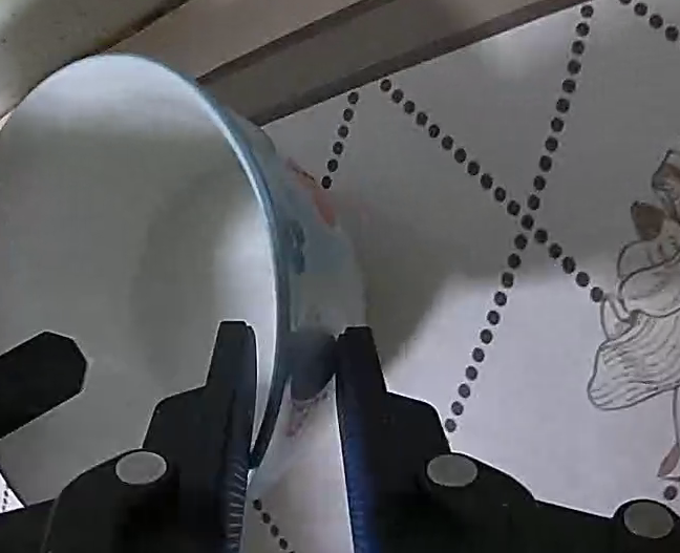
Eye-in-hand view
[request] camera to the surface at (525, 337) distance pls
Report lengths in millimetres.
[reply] 149
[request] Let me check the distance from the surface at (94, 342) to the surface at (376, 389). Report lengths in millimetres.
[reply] 113
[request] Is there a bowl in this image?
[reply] yep
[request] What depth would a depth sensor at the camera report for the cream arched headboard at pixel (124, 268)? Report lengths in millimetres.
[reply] cream arched headboard not visible
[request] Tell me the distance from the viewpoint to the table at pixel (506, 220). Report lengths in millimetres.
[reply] 151
